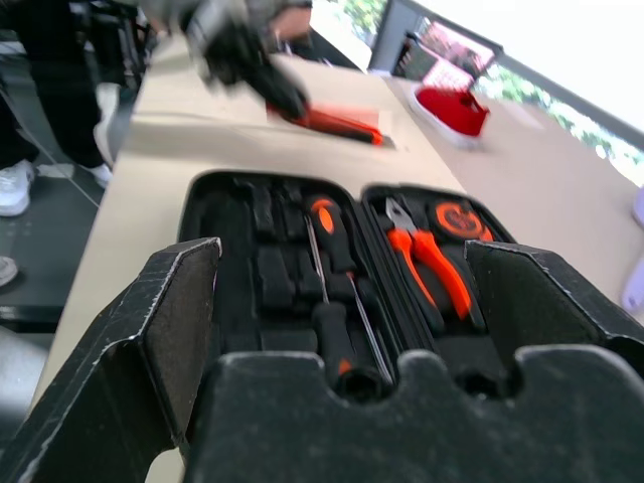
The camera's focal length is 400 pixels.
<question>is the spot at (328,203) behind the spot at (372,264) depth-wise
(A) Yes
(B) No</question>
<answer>A</answer>
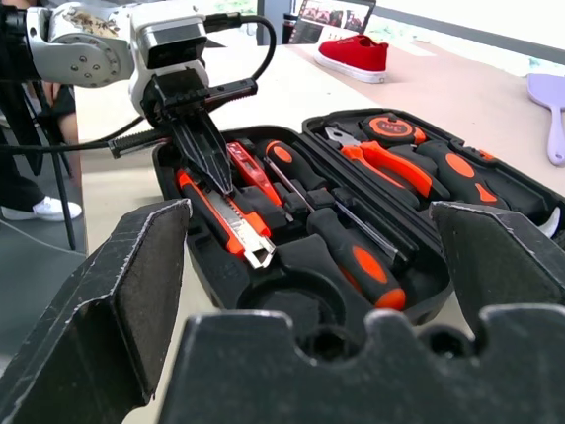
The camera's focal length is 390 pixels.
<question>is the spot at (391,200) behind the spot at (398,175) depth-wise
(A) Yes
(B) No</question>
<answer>B</answer>
